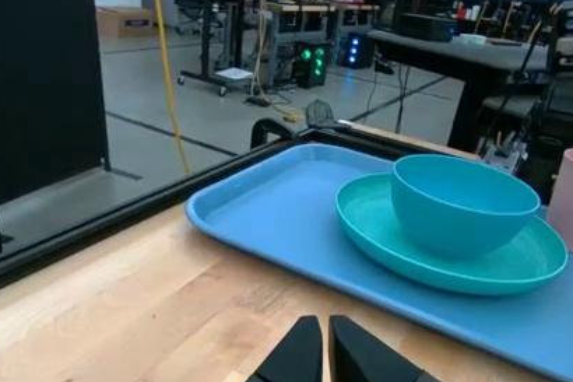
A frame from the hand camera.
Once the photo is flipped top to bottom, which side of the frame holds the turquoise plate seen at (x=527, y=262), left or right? right
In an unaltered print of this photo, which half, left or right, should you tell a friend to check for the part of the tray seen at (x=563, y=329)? right
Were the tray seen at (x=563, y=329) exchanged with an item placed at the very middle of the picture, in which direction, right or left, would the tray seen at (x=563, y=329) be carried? left
